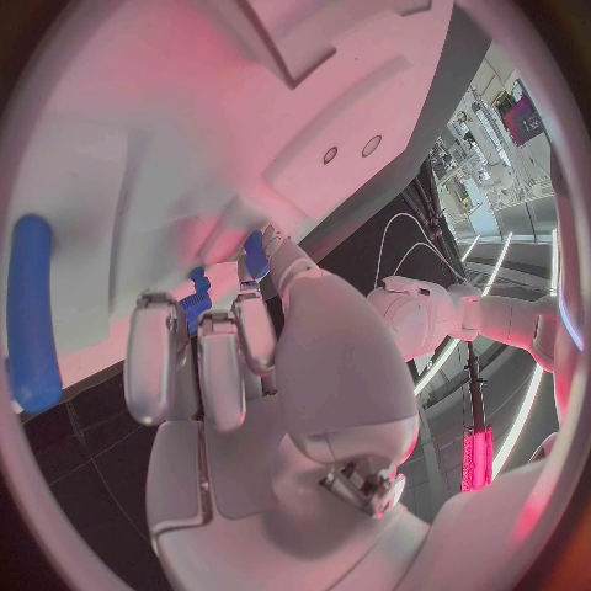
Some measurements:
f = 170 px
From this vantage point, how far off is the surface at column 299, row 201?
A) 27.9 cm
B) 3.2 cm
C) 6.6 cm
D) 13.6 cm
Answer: D
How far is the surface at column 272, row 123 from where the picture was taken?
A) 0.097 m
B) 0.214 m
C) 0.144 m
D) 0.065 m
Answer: D
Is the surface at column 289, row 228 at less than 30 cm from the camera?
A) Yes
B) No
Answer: A
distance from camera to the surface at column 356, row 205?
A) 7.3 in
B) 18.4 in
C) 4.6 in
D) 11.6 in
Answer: D
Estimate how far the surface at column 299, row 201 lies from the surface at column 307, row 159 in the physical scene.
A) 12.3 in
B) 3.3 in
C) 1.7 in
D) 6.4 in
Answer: C
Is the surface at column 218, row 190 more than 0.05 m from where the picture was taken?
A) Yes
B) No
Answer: A
